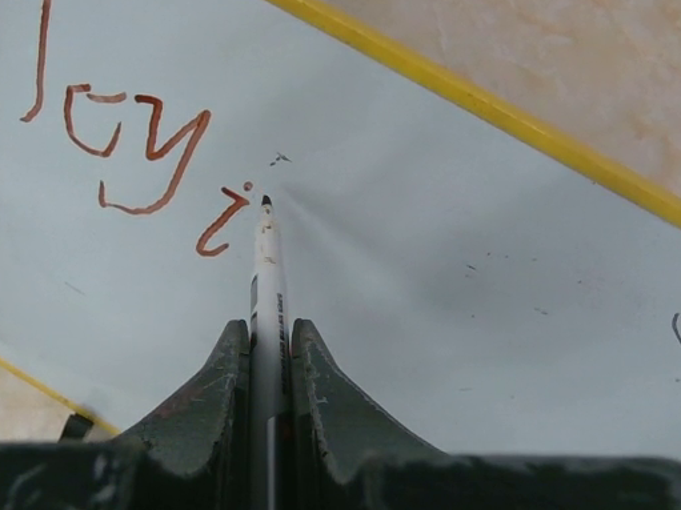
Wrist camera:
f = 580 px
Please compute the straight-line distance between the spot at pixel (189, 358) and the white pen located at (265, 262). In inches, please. 5.5 inches
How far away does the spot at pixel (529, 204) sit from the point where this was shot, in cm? 18.0 centimetres
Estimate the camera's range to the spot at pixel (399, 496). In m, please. 0.033 metres
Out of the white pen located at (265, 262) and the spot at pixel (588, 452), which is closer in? The white pen located at (265, 262)
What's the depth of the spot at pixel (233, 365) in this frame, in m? 0.106 metres
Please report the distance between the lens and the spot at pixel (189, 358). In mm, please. 278 millimetres
